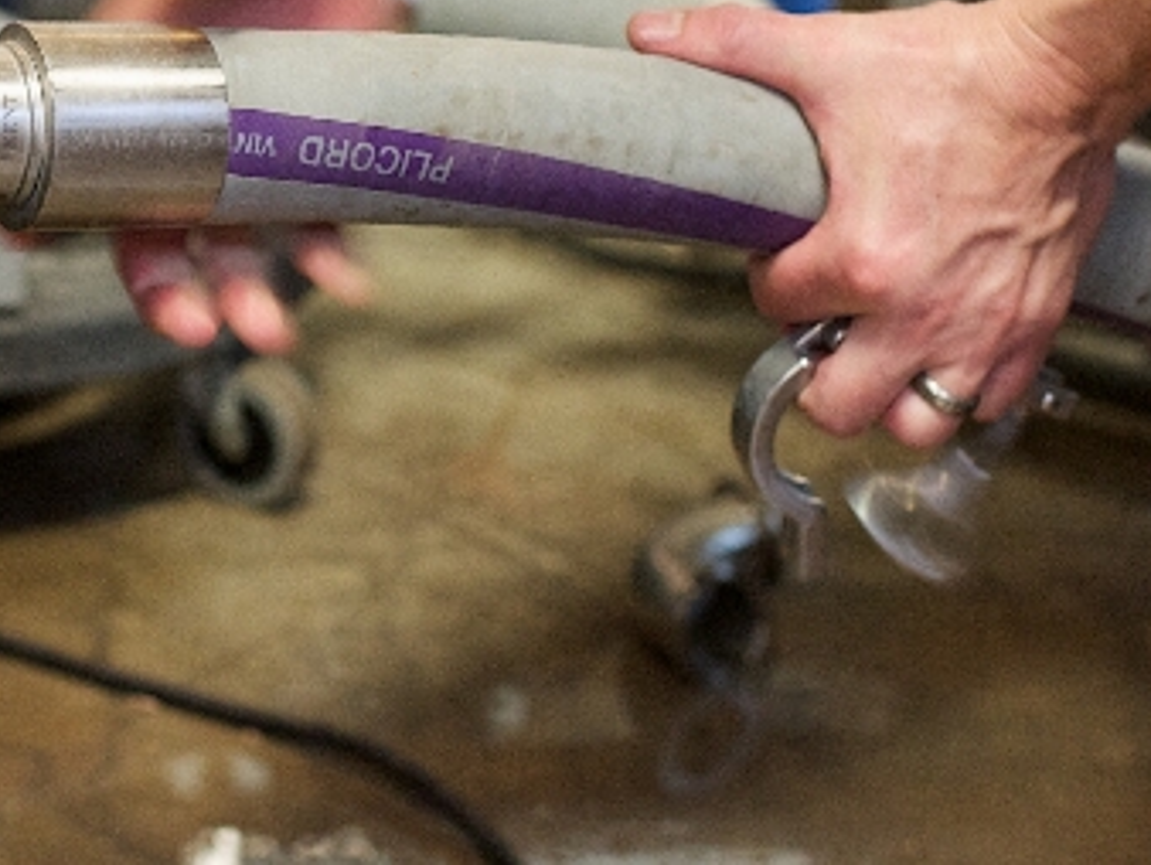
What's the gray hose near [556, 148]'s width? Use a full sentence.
The gray hose near [556, 148] is approximately 0.050 m in width.
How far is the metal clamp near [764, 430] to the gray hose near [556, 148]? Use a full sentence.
A string stretched from the metal clamp near [764, 430] to the gray hose near [556, 148] would measure 0.132 m.
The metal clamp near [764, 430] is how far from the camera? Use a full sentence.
Measured from the camera, the metal clamp near [764, 430] is 1.058 m away.
